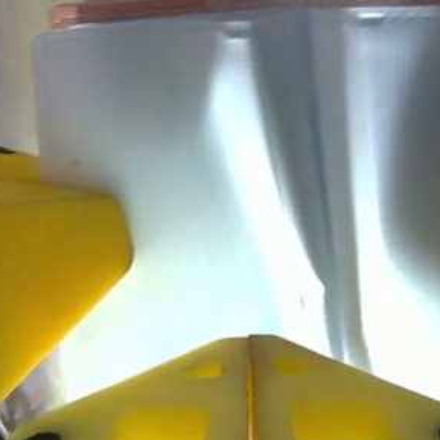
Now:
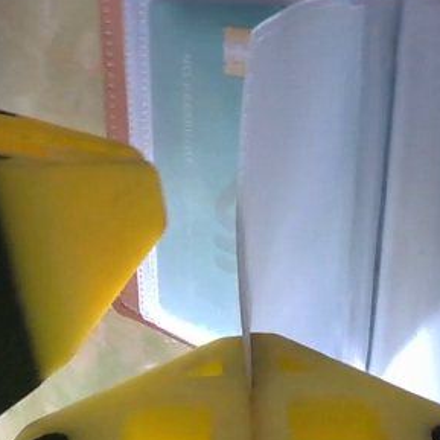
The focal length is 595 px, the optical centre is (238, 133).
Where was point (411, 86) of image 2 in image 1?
[332, 135]
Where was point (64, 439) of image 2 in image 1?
on the gripper
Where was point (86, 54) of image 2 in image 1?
hidden
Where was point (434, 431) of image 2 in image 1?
on the gripper
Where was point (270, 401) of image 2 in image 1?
on the gripper
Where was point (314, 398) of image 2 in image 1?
on the gripper
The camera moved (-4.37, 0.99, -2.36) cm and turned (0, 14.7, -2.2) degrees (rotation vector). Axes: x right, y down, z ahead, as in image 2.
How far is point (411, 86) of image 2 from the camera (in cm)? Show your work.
Same point in image 1: (332, 135)
Lens distortion: small
Corrected for the turn = (332, 135) rotated by (0, -14.7, 2.2) degrees = (178, 136)
Parallax in x = 178 - 411 = -233 px
Pixels from centre = 178 - 238 = -60 px
Depth = (focal length · move right - pixels from centre · move ahead) / parallax = (595 · (-4.37) - (-60) · (-2.36)) / (-233) = (-2600.15 - 141.6) / (-233) = -2741.75 / (-233) = 11.8 cm
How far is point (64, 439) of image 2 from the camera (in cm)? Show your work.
Same point in image 1: it moves with the camera, so can't triangulate
Depth by eye ≈ 6.3 cm
